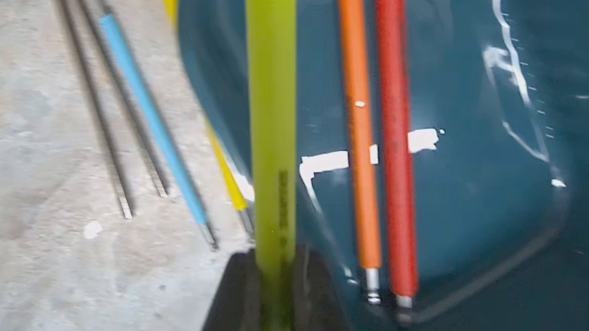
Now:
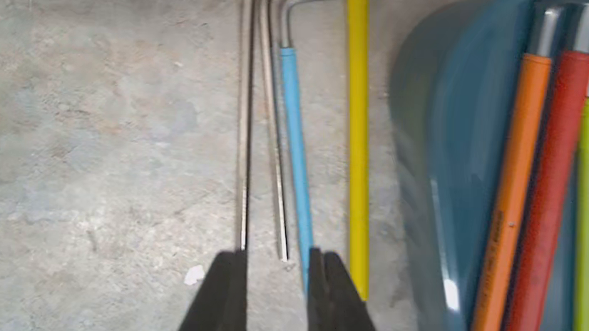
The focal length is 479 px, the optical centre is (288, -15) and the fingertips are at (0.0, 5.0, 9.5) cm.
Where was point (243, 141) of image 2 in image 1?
[94, 109]
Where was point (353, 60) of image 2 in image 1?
[169, 8]
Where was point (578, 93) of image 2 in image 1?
out of view
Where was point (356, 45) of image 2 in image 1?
out of view
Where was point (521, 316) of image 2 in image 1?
[393, 180]
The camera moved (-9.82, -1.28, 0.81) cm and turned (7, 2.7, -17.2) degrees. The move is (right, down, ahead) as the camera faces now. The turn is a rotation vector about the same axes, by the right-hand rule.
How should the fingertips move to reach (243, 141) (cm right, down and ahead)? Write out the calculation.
Match in image 1: (94, 109)
Lens distortion: small
Without the rotation = (94, 109) rotated by (-7, -2.7, 17.2) degrees = (22, 105)
Disparity in x = 22 - 243 = -221 px
Pixels from centre = 22 - 288 = -266 px
Depth = (focal length * move right - pixels from centre * move ahead) / disparity = (479 * (-9.82) - (-266) * 0.81) / (-221) = (-4703.78 - (-215.46)) / (-221) = -4488.32 / (-221) = 20.3 cm
Right of the camera ~ -1.9 cm
Down from the camera ~ 6.2 cm
Offset = (right, down, depth) - fingertips = (-1.9, 6.2, 20.3) - (0.0, 5.0, 9.5) = (-1.9, 1.2, 10.8) cm
Between the fingers? no
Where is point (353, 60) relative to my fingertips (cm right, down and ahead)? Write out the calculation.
Match in image 1: (169, 8)
Lens distortion: small
Without the rotation = (169, 8) rotated by (-7, -2.7, 17.2) degrees = (134, 26)
Disparity in x = 134 - 353 = -219 px
Pixels from centre = 134 - 288 = -154 px
Depth = (focal length * move right - pixels from centre * move ahead) / disparity = (479 * (-9.82) - (-154) * 0.81) / (-219) = (-4703.78 - (-124.74)) / (-219) = -4579.04 / (-219) = 20.9 cm
Right of the camera ~ 2.9 cm
Down from the camera ~ 3.1 cm
Offset = (right, down, depth) - fingertips = (2.9, 3.1, 20.9) - (0.0, 5.0, 9.5) = (2.9, -1.9, 11.4) cm
Between the fingers? no
